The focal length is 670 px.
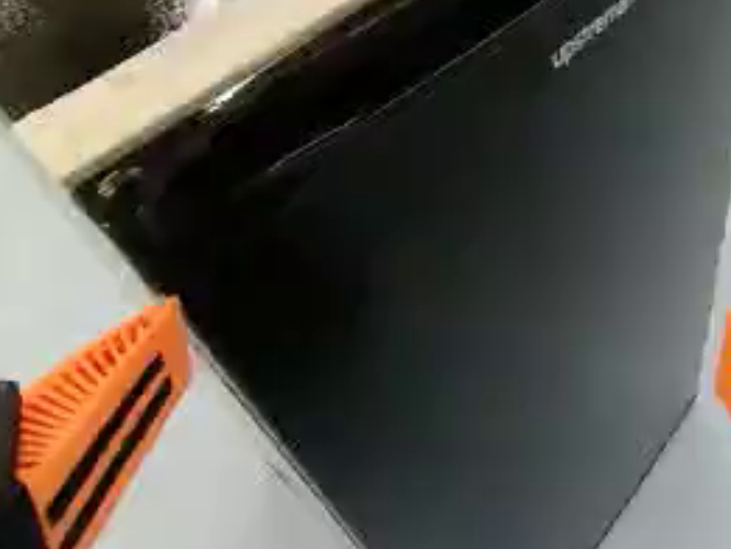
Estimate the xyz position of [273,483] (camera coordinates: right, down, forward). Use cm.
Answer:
(-12.7, 29.7, 106.1)

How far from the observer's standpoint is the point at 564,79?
32.5 centimetres

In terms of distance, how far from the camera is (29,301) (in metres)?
1.471

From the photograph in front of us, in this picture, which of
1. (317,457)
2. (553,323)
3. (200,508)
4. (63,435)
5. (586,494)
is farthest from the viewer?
(200,508)

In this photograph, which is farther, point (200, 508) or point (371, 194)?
point (200, 508)

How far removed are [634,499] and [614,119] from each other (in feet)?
2.241

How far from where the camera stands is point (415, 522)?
0.464 metres

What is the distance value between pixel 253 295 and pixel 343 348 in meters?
0.068

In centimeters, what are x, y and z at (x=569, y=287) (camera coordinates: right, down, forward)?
(14.2, 0.9, 45.6)

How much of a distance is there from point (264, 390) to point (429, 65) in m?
0.152

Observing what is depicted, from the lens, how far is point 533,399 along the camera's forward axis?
50.3 cm

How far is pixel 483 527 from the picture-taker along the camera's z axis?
21.80 inches

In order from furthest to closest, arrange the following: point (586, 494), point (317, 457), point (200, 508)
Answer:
1. point (200, 508)
2. point (586, 494)
3. point (317, 457)

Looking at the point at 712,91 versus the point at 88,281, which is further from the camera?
the point at 88,281

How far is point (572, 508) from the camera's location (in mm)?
714

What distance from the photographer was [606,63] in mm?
344

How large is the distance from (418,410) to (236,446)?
0.780 meters

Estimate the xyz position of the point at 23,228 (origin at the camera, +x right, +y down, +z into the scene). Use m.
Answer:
(-0.759, -0.115, 1.630)

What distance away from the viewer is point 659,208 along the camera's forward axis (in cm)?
50.5

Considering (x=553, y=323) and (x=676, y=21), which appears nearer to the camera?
(x=676, y=21)

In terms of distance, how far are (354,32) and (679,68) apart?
0.882 feet

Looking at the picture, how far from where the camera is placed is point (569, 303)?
0.470 m

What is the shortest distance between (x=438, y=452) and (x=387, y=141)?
0.780 ft
